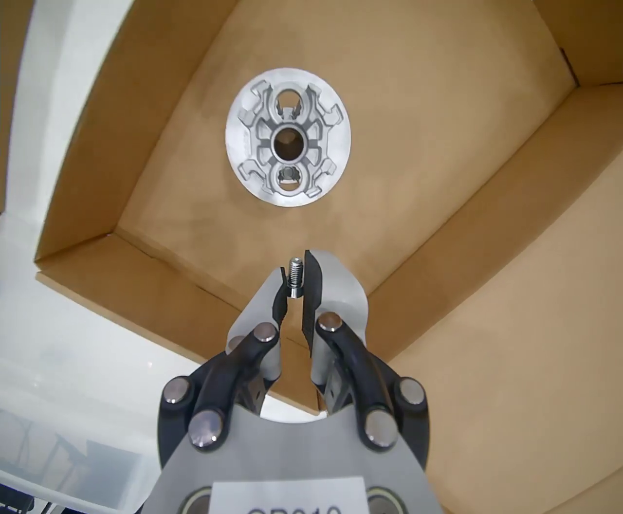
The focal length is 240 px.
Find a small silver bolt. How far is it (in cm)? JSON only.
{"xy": [295, 278], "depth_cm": 12.0}
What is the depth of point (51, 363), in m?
0.238
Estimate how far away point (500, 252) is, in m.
0.147
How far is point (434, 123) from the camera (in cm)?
15.6
